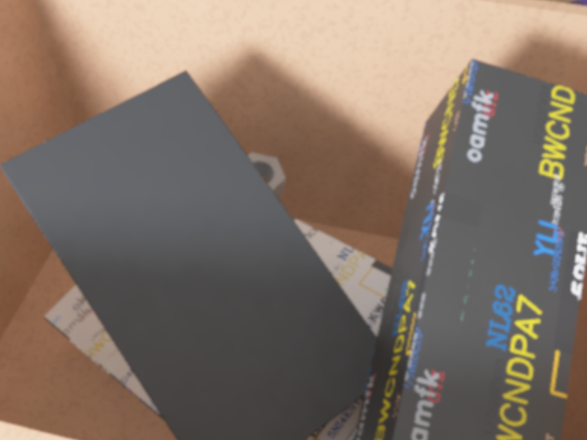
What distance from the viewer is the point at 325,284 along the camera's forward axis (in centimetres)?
33.6

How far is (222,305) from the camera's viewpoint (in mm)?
323

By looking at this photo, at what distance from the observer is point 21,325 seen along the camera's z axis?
1.559 ft

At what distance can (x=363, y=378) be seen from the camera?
323 millimetres

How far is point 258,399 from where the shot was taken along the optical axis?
0.311 m

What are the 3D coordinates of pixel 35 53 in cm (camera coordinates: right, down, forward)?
(-17.7, -11.3, 45.0)

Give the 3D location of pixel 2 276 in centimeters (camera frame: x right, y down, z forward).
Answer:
(-20.6, 4.0, 45.6)

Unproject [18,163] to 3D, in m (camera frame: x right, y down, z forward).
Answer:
(-0.138, -0.028, 0.329)

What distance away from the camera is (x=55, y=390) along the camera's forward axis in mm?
443

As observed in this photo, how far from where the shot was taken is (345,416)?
1.123 feet

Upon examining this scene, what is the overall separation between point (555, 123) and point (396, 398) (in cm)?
14.9

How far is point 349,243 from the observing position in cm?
52.8

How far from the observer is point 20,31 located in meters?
0.429
